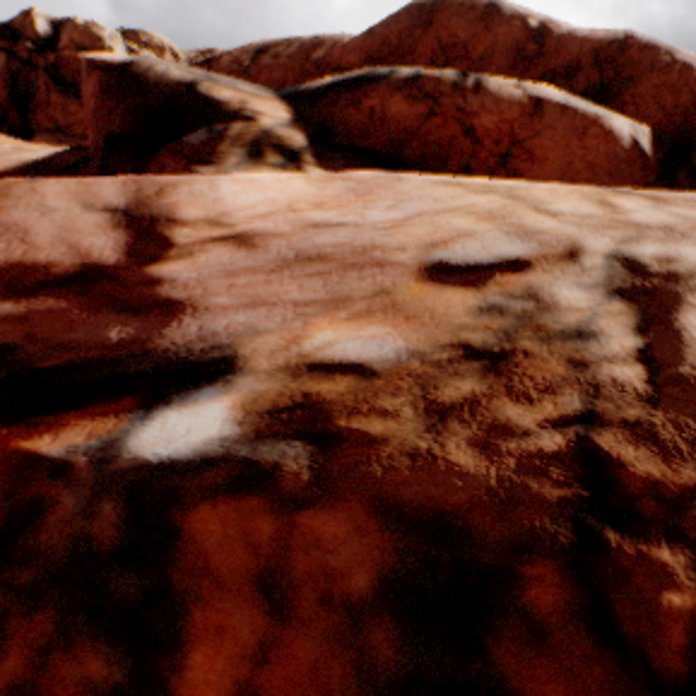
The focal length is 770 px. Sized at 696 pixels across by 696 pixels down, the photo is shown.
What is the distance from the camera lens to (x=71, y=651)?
281 centimetres

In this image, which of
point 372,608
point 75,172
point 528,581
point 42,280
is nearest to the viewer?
point 528,581

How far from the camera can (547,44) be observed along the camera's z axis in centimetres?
1792

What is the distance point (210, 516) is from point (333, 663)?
62 centimetres

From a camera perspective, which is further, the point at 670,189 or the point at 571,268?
the point at 670,189

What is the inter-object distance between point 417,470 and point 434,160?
13.1 meters

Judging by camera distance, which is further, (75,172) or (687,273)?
(75,172)

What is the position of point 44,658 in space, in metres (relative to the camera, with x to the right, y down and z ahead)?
(-1.04, 1.11, 2.87)

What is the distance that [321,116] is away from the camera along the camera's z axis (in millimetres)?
15686

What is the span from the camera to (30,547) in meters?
2.92

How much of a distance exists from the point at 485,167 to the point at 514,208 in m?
10.2

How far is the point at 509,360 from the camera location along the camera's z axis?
3.18 metres

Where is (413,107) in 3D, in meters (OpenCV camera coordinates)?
(1.31, -4.32, 14.94)

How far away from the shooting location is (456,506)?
238cm

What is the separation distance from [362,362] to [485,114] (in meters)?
12.4

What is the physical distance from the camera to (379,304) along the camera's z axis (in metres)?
3.74

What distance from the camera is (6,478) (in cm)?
299

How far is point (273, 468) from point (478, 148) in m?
12.9

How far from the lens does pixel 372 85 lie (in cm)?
1574

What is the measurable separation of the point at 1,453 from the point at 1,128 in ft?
246

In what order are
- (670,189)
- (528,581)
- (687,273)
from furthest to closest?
(670,189) > (687,273) > (528,581)

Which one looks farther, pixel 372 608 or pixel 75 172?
pixel 75 172

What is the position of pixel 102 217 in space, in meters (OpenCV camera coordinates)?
(-1.29, -0.68, 4.80)
